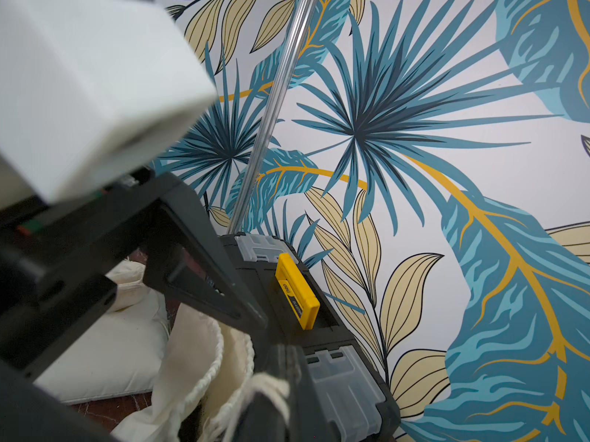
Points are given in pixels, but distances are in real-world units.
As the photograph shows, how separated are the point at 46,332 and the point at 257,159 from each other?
758 millimetres

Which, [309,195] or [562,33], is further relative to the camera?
[309,195]

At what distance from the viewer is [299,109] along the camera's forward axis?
71.6 cm

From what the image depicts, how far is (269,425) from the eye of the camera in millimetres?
61

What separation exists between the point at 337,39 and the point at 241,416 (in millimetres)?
749

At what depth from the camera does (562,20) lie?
377 mm

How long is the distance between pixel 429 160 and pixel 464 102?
0.104m

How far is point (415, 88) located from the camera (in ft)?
1.673

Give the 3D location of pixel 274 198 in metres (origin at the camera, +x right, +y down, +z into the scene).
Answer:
(-0.068, -0.067, 0.787)

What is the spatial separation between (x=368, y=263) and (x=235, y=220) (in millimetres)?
510

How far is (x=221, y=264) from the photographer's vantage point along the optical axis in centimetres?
11.8

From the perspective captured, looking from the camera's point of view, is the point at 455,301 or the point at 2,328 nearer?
the point at 2,328

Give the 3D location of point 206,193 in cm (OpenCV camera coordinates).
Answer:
(-28.5, -8.4, 78.5)

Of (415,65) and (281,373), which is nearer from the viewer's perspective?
(281,373)

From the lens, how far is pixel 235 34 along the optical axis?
0.607 m

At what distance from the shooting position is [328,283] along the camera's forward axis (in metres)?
0.645

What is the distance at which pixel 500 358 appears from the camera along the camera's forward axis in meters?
0.420
